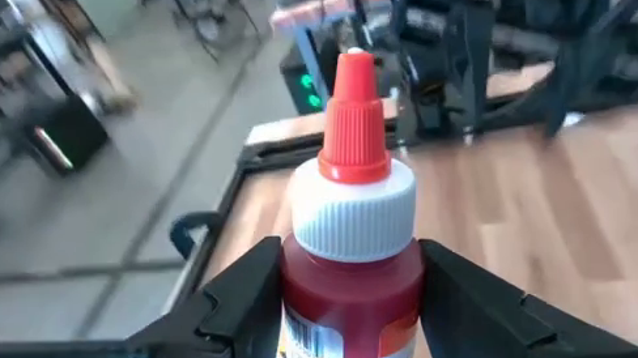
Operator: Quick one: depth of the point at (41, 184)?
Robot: about 350 cm
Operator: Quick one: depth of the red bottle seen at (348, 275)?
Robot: about 8 cm
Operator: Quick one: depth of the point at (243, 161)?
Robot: about 89 cm
